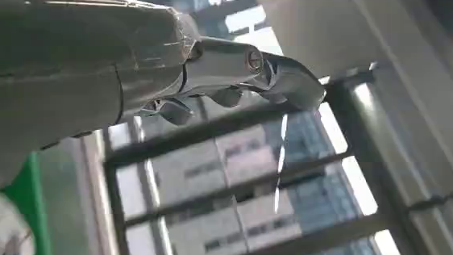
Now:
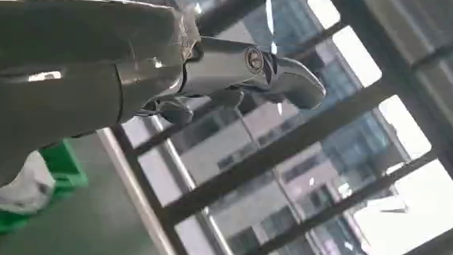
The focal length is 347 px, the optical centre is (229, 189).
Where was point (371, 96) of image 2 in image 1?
[368, 225]
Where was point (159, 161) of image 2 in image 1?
[146, 234]
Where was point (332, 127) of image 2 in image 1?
[323, 246]
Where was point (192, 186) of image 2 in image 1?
out of view
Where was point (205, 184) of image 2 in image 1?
out of view
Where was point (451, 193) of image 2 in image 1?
out of view
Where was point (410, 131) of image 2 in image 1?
out of view
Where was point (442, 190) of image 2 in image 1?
out of view
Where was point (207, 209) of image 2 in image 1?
out of view
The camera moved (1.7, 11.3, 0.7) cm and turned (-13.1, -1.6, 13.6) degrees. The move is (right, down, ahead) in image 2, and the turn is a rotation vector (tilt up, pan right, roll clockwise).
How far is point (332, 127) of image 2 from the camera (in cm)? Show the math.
Match in image 1: (323, 246)
Lens distortion: small
Without the rotation = (323, 246) rotated by (13.1, 1.6, -13.6) degrees = (334, 142)
Parallax in y = 142 - 127 = 15 px
Pixels from centre = 142 - 189 = -47 px
Depth = (focal length * move down - pixels from centre * move ahead) / parallax = (347 * 11.3 - (-47) * 0.7) / 15 = (3921.1 - (-32.9)) / 15 = 3954 / 15 = 263.6 cm
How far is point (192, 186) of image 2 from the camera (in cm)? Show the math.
Match in image 1: out of view, so can't triangulate
Estimated depth ~ 277.2 cm
